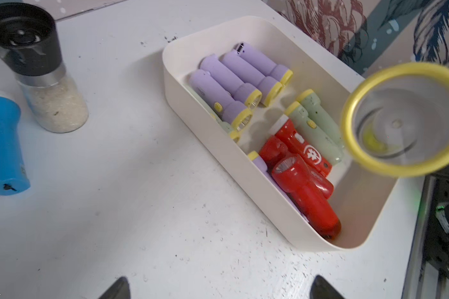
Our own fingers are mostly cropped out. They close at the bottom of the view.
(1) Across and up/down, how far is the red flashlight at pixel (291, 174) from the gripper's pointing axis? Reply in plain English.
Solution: Aligning the claw with the red flashlight at pixel (291, 174) in gripper coordinates takes 97 millimetres right and 53 millimetres down.
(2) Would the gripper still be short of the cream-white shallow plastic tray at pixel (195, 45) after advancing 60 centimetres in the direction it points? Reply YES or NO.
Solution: NO
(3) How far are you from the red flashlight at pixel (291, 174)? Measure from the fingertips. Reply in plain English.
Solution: The red flashlight at pixel (291, 174) lies roughly 216 millimetres from the fingertips.
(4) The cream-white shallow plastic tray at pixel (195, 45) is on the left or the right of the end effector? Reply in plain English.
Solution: With the gripper as reference, the cream-white shallow plastic tray at pixel (195, 45) sits to the left.
